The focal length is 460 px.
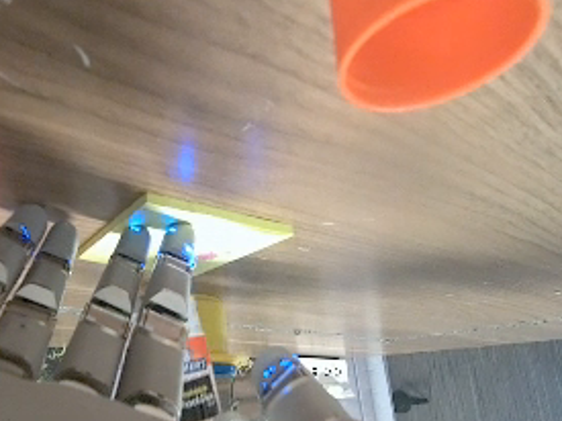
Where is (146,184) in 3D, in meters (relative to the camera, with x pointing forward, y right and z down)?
(0.161, -0.048, -0.009)

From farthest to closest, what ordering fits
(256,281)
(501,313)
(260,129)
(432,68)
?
(501,313) > (256,281) > (260,129) > (432,68)

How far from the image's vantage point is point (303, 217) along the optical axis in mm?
210

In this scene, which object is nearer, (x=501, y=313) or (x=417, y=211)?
(x=417, y=211)

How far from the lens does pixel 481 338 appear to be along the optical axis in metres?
0.627

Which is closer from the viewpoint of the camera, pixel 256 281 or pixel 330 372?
pixel 256 281

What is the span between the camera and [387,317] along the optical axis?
45.7 centimetres

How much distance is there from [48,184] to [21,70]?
2.26 inches

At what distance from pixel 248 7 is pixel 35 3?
4.3cm

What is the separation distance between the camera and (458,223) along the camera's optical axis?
239mm

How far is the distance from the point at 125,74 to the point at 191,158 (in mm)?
44

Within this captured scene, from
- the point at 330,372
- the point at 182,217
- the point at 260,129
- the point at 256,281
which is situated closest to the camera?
the point at 260,129

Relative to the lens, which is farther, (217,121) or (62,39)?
(217,121)

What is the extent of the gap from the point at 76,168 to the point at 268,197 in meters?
0.075

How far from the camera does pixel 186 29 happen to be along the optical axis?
4.01 inches

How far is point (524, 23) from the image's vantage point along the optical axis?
0.083 meters

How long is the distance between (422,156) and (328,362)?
77.9 cm

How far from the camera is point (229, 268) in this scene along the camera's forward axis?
27.1 cm

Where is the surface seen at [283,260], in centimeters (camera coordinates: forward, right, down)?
(26.4, 0.0, 2.6)

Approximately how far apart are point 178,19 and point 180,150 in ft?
0.165

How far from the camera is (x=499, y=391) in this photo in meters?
2.084

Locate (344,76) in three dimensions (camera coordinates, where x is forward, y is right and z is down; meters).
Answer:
(0.084, 0.009, -0.020)

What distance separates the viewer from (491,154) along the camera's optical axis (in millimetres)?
179
